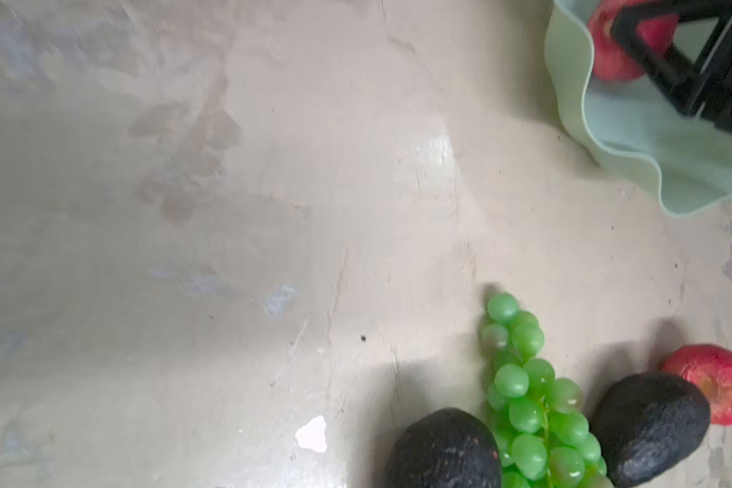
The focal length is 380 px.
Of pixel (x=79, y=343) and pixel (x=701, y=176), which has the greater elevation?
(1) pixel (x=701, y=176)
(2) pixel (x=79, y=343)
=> (1)
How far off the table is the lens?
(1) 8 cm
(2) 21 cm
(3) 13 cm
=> (2)
